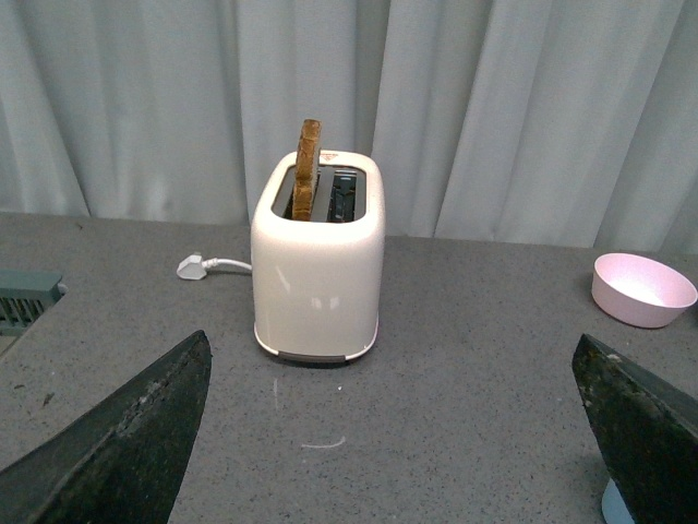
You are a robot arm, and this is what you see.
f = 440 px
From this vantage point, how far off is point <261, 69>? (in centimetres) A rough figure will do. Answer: 58
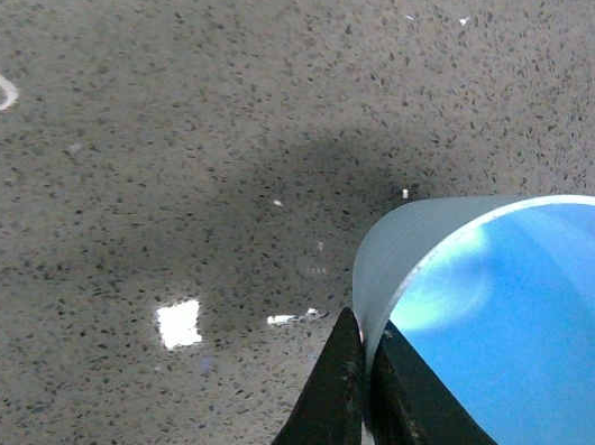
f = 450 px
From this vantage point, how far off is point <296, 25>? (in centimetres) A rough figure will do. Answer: 18
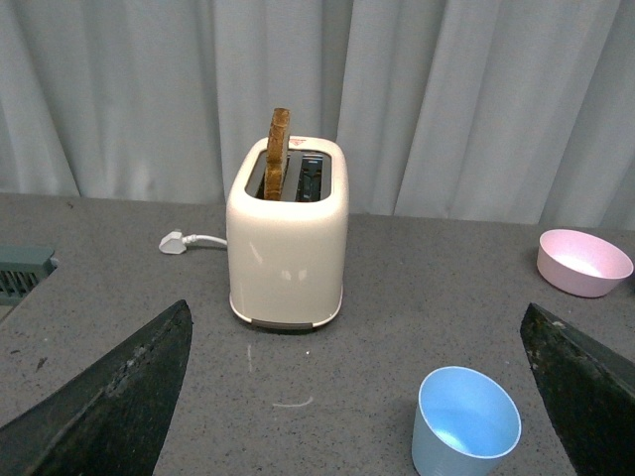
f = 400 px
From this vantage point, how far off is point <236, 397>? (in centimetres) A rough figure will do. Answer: 39
